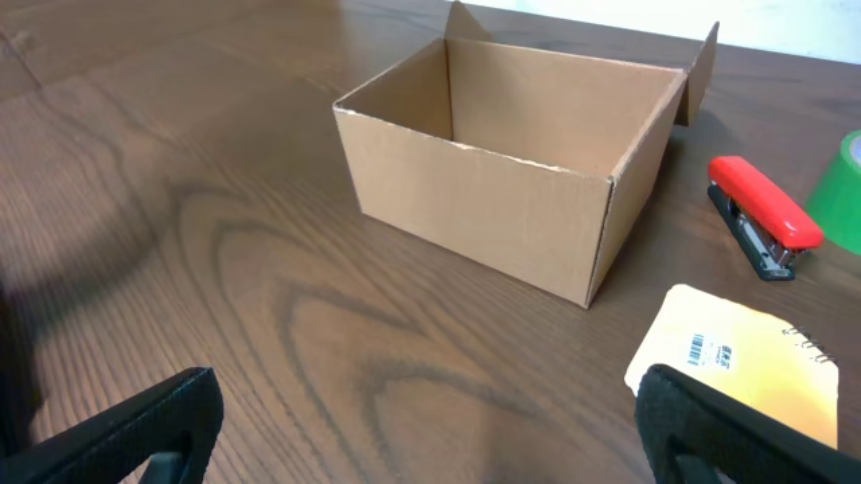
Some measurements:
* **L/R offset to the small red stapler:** Right 0.21 m.
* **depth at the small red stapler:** 0.26 m.
